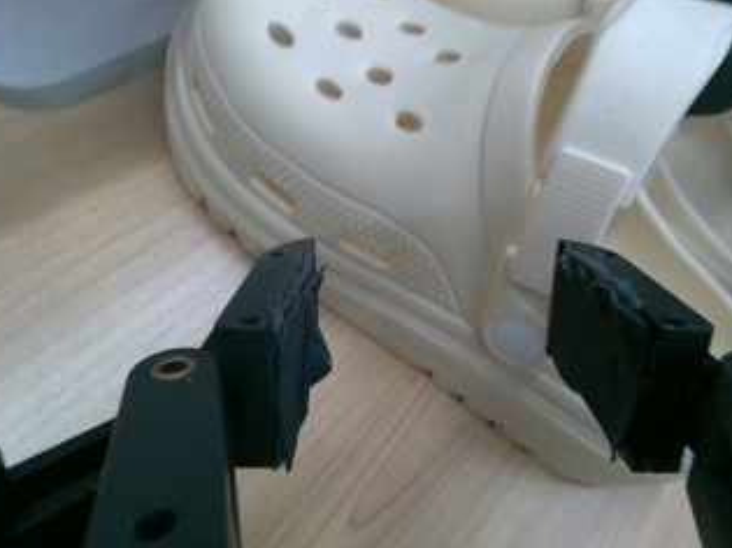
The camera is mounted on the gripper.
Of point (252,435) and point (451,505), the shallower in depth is point (252,435).
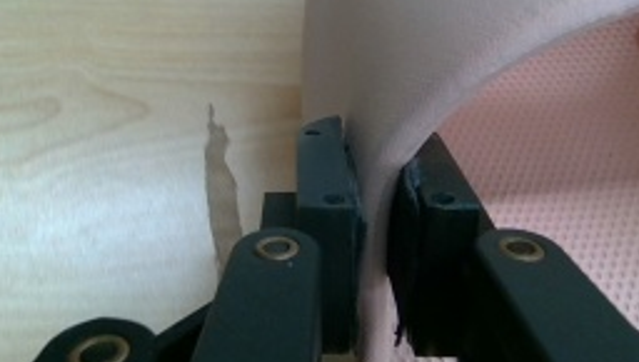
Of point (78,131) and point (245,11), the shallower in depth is point (78,131).
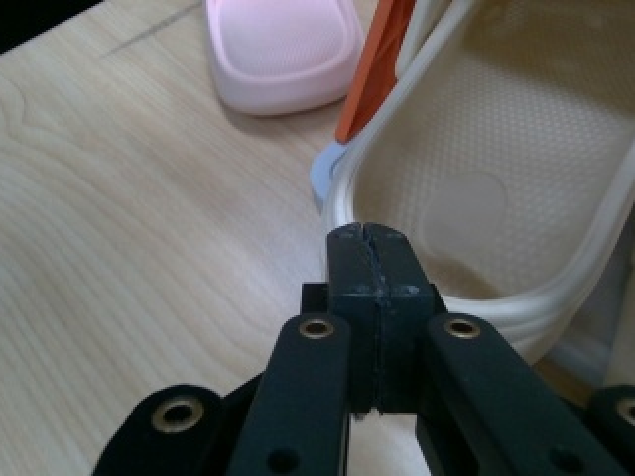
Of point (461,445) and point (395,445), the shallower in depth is point (461,445).
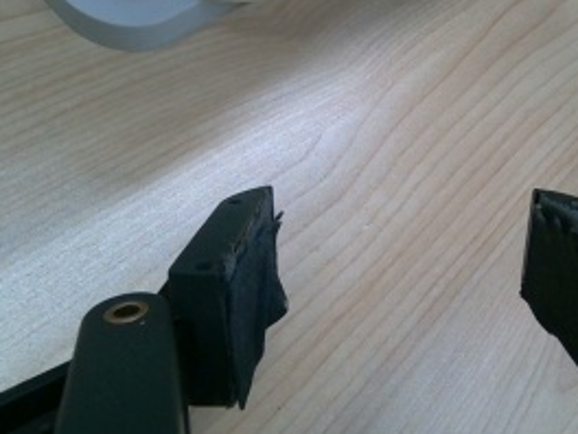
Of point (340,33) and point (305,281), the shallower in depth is point (305,281).
